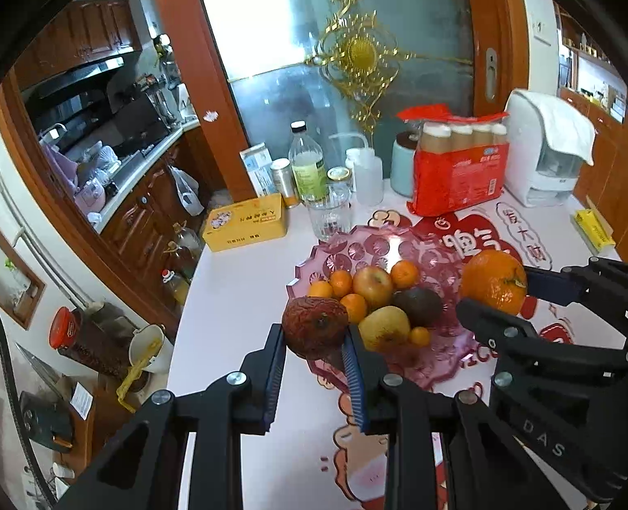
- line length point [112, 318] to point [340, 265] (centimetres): 131.3
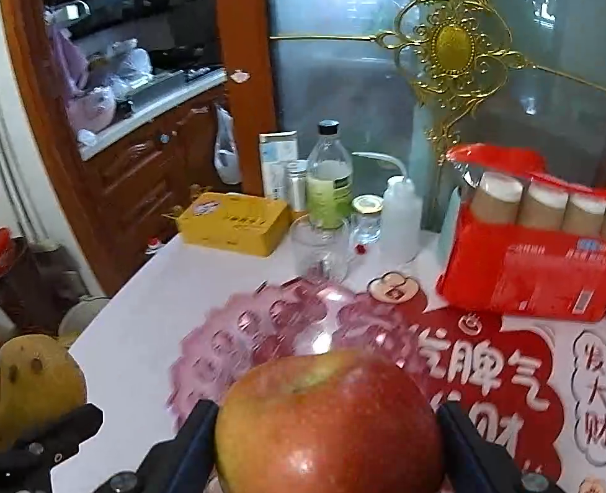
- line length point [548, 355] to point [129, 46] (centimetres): 183.8
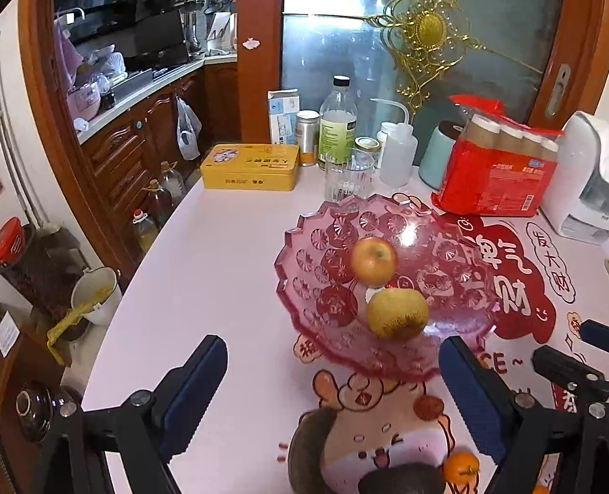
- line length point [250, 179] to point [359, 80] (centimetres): 32.3
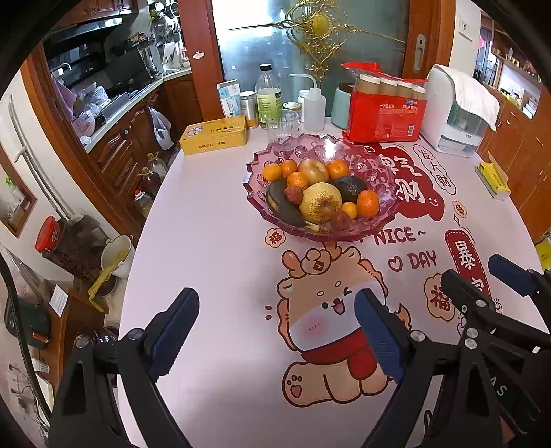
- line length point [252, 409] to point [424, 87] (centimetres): 87.8
